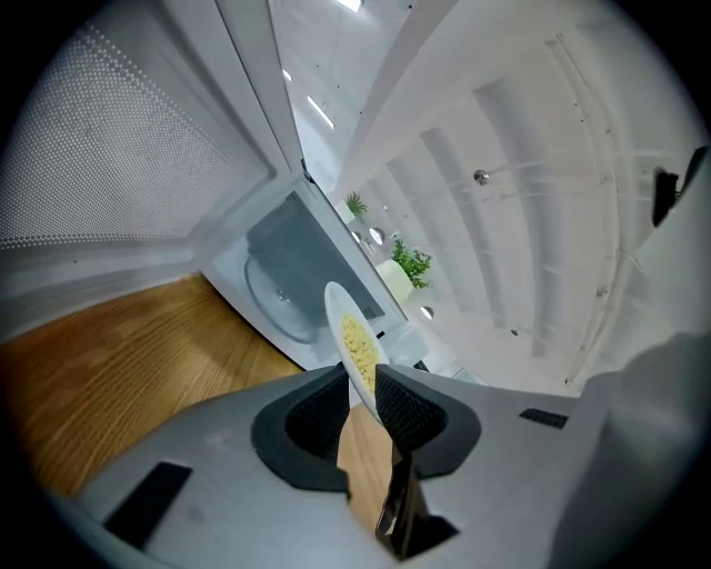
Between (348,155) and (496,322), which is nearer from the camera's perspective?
(348,155)

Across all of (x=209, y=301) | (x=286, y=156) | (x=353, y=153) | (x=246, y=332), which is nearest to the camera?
(x=286, y=156)

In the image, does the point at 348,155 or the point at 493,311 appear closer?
the point at 348,155

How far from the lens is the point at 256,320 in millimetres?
267

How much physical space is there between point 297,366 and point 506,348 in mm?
5247

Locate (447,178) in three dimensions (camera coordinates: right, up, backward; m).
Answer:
(1.640, 1.950, -2.595)

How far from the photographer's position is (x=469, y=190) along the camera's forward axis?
2.384m

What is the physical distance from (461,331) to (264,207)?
569.0 cm

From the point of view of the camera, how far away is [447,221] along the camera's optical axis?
3384 millimetres

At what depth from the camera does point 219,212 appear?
0.158 metres

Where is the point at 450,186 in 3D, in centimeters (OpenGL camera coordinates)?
(172.7, 183.3, -266.2)

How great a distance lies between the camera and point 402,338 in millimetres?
321

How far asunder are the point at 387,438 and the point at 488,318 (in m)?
5.228

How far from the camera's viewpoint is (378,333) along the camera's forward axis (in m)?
0.340

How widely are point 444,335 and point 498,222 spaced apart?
3754 mm

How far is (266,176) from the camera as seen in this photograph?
161mm

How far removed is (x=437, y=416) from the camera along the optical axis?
0.057m

